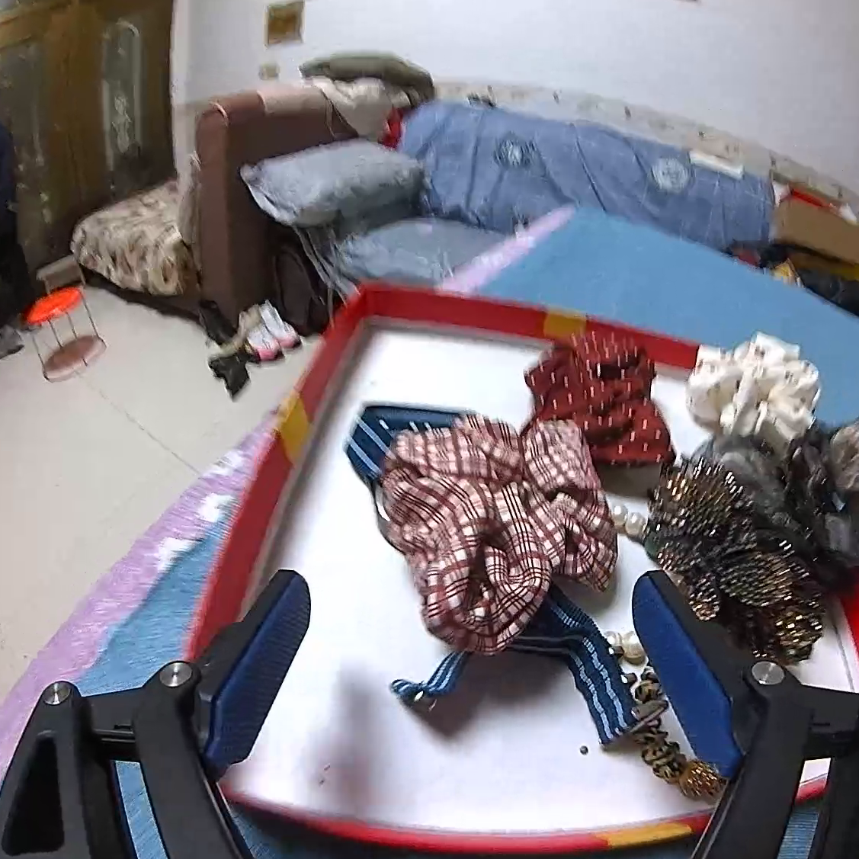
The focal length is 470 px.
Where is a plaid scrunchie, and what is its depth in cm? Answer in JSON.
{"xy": [491, 508], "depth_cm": 12.6}
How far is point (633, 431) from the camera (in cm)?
19.9
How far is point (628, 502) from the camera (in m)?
0.201
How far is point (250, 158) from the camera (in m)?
1.232
